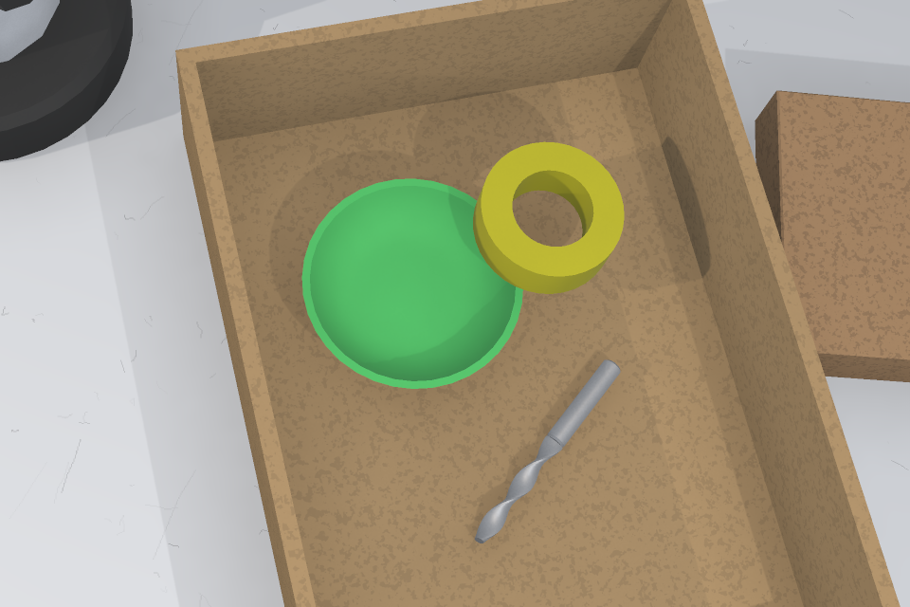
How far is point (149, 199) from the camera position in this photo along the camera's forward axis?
631 mm

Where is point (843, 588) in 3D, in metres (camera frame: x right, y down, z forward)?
(0.140, 0.103, 0.568)

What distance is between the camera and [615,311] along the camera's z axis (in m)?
0.64

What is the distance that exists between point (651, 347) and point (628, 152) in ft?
0.28

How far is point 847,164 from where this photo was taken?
0.64 m

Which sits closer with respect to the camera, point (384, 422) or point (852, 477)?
point (852, 477)

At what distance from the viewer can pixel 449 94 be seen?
2.139 feet

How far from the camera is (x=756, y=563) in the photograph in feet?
2.01

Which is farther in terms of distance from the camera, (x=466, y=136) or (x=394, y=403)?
(x=466, y=136)

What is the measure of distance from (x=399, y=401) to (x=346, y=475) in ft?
0.12

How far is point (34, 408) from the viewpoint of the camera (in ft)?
1.97

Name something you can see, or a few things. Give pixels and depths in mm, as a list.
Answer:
- bowl [407,285]: 626 mm

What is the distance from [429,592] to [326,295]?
0.12 metres

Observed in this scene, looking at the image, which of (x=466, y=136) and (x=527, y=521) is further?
(x=466, y=136)

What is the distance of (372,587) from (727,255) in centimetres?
18.7

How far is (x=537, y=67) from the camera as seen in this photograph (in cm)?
64.9

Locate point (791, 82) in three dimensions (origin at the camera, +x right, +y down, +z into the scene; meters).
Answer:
(0.146, -0.096, 0.685)

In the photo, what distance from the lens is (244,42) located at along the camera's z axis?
1.887 ft
